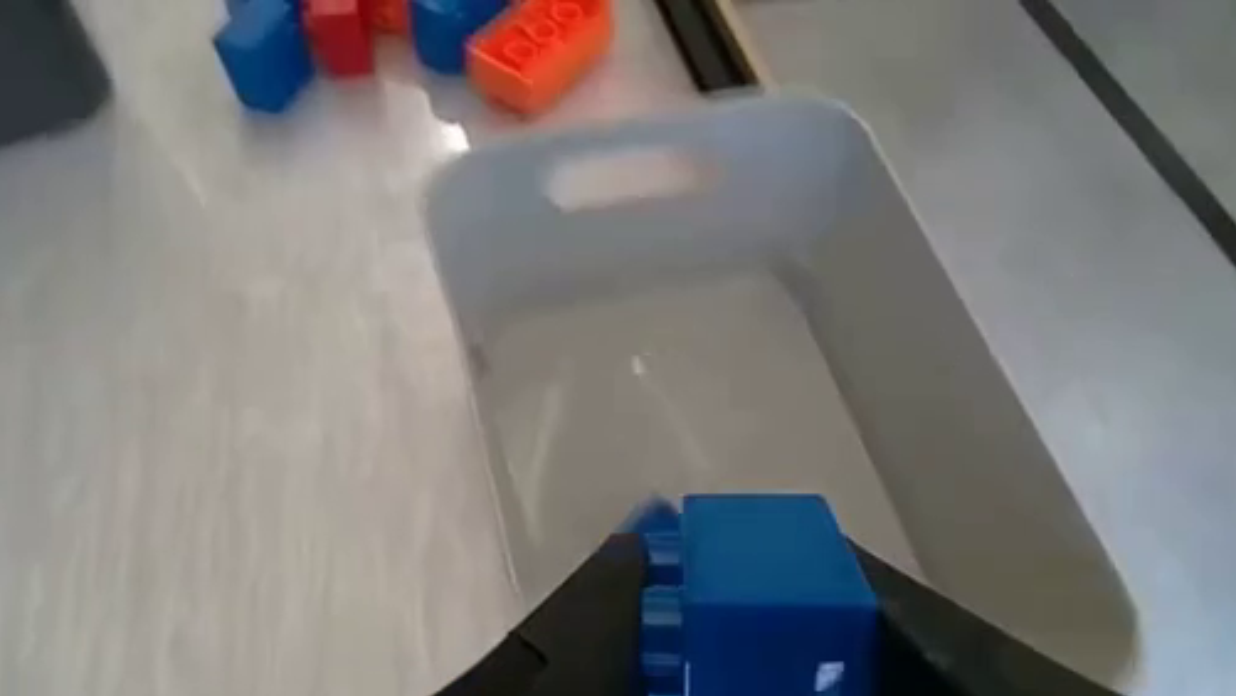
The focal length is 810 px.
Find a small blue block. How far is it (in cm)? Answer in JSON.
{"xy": [262, 50], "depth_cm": 32.9}
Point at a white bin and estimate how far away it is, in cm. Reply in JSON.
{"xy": [719, 331], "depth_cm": 30.0}
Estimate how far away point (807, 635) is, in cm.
8.0
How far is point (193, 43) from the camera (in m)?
0.368
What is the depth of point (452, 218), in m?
0.241
